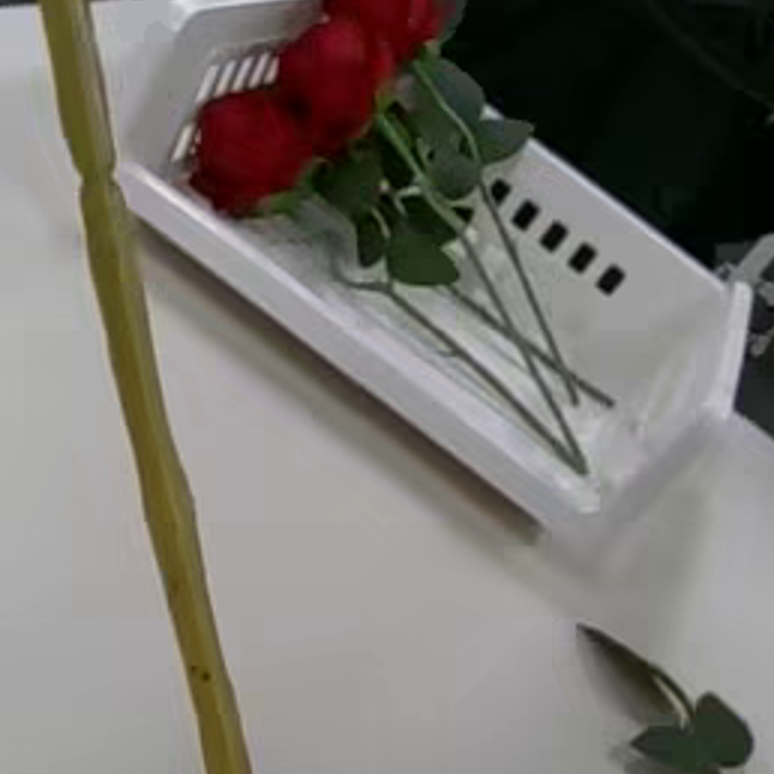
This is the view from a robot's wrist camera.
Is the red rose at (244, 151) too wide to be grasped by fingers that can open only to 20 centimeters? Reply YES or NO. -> NO.
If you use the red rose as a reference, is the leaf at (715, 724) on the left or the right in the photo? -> right
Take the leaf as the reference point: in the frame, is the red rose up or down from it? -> up
